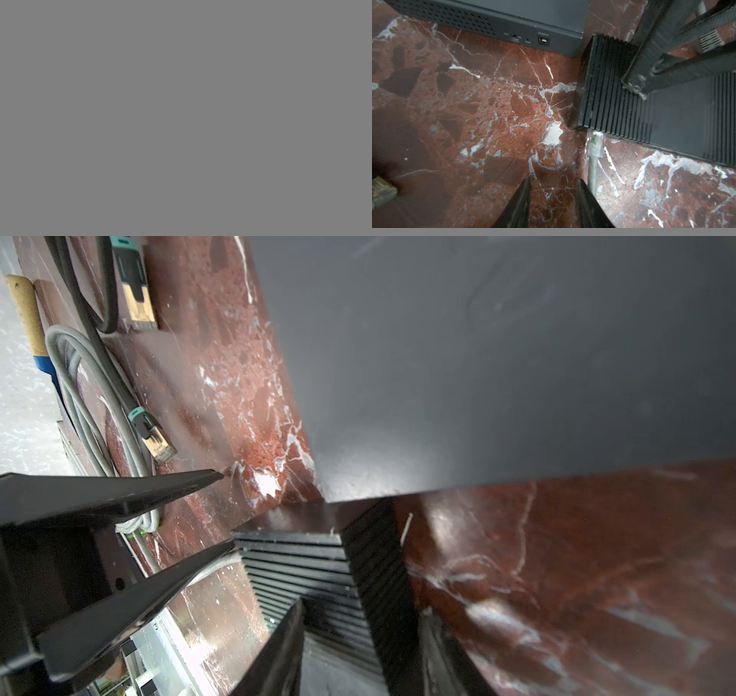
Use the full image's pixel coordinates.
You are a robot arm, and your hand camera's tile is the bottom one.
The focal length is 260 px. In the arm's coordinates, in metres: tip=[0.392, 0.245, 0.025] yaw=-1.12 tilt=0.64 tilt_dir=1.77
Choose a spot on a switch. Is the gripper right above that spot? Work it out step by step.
Switch: pixel (303, 555)
Spot straight below the gripper: (355, 616)
Offset right in the picture ≈ -0.014 m
Offset up in the picture ≈ 0.026 m
Picture right, in the arm's axes = (cos(yaw), sin(yaw)) = (cos(-1.12), sin(-1.12)) = (0.436, -0.900)
Picture up, in the arm's axes = (-sin(yaw), cos(yaw)) = (0.900, 0.436)
Move = offset right × picture right + offset up × picture up = -0.014 × (0.436, -0.900) + 0.026 × (0.900, 0.436) = (0.017, 0.024) m
Target = tip + move = (0.392, 0.245) + (0.017, 0.024) = (0.409, 0.269) m
Distance to move = √(0.017² + 0.024²) = 0.029 m
Lined up (within 0.02 m)? 0.029 ≥ 0.02, so no
